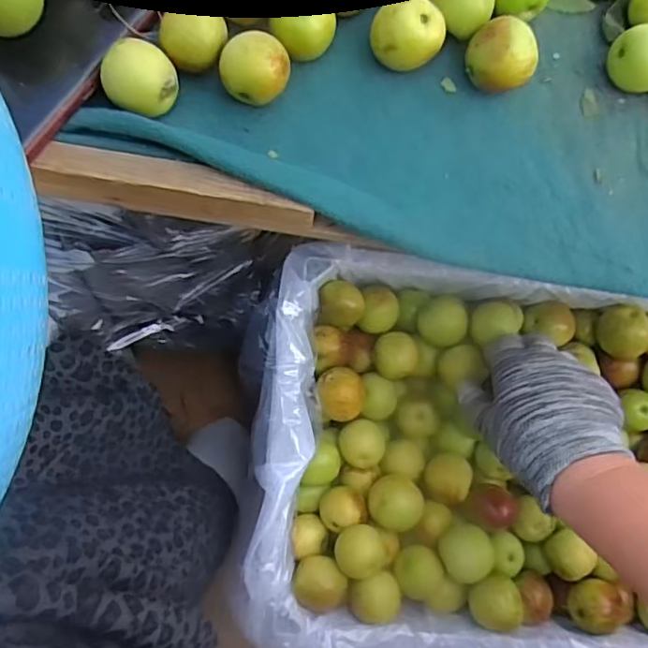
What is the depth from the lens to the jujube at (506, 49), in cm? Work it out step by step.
Edges: (501, 16), (501, 91)
Actual span across the view ≈ 4.0 cm
Span in pixels = 91 − 16 = 75 px
Focal length ≈ 590 px
Distance = focal length × actual span / span in pixels = 590 × 4.0 / 75 = 31.5 cm
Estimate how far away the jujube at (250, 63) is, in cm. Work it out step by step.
Edges: (254, 30), (254, 106)
Actual span across the view ≈ 4.0 cm
Span in pixels = 106 − 30 = 76 px
Distance = focal length × actual span / span in pixels = 590 × 4.0 / 76 = 31.1 cm
